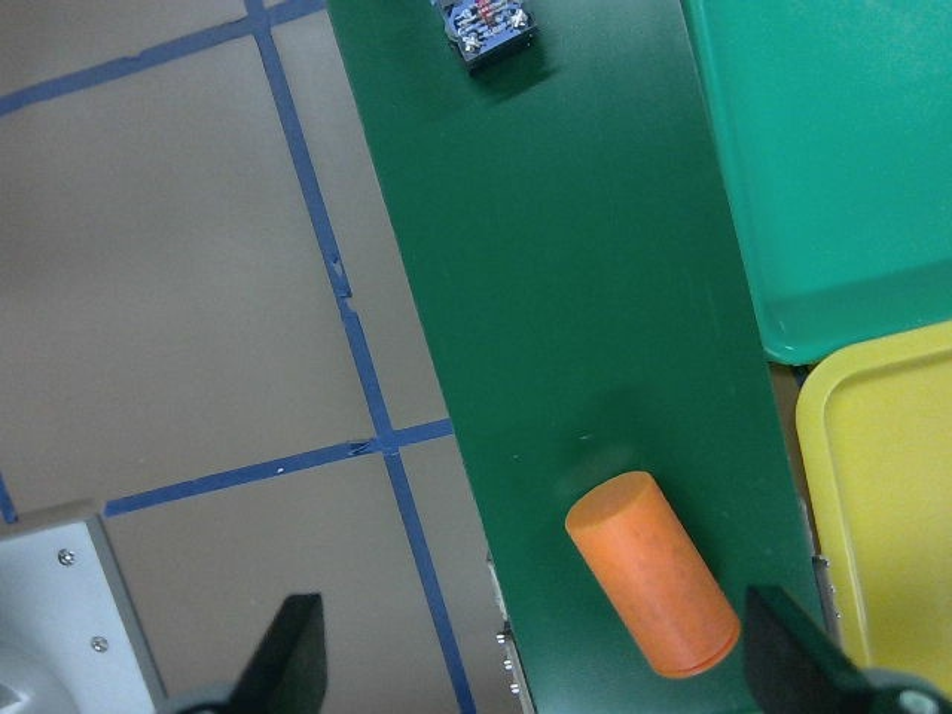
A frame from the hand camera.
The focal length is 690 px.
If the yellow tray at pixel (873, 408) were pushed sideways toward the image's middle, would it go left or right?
left

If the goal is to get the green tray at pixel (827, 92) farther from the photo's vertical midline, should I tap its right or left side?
left

